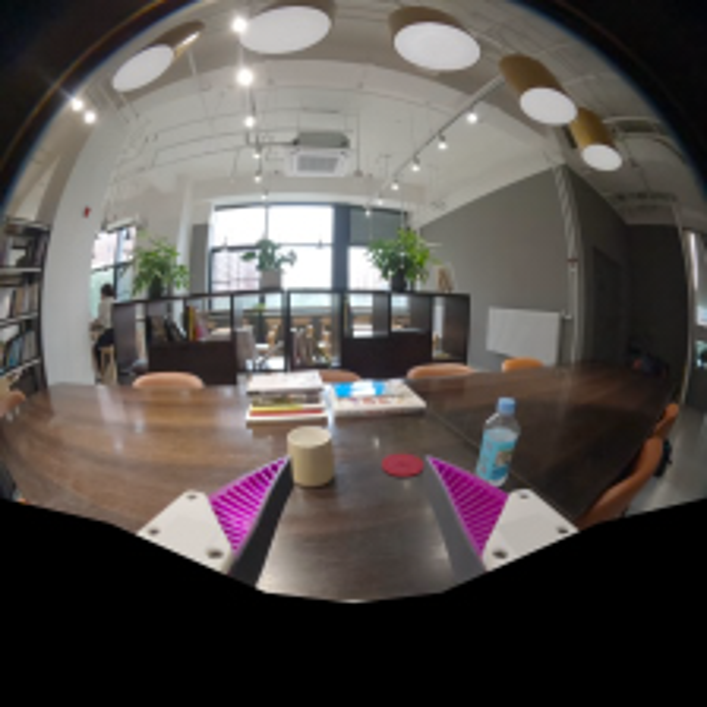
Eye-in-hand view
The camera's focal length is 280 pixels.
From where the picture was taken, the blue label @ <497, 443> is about 415 millimeters away.
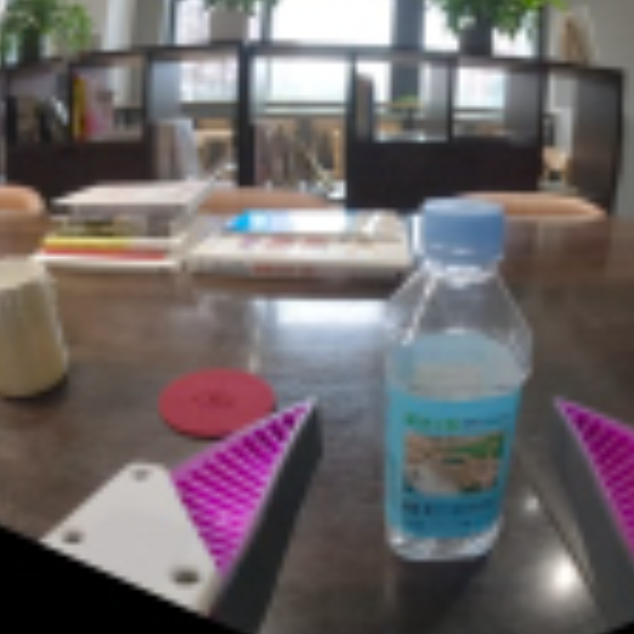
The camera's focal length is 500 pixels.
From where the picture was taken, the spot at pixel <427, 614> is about 196 millimeters away.
